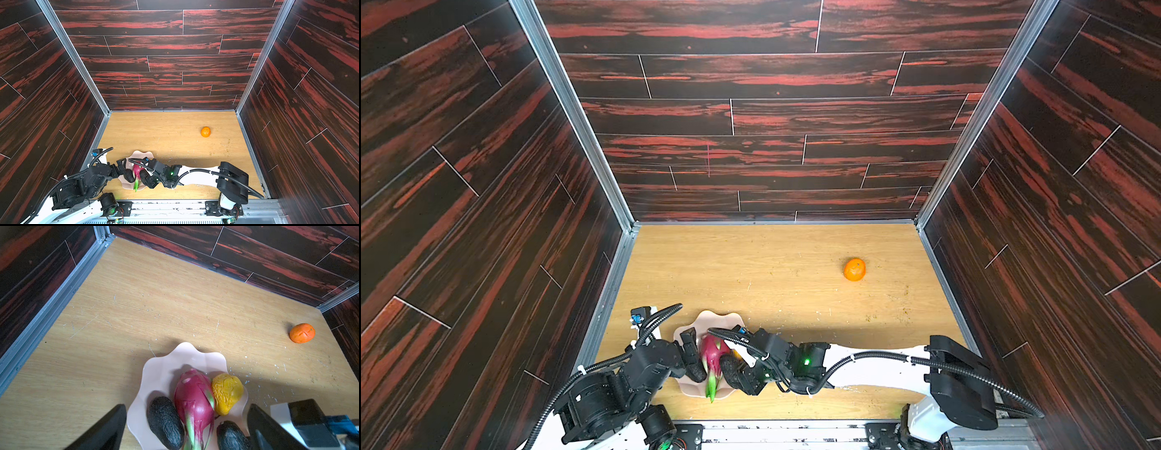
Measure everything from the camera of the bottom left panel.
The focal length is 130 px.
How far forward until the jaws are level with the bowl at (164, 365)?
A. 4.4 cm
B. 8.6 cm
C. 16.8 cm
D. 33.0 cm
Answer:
C
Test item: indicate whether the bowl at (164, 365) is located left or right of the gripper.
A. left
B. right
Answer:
A
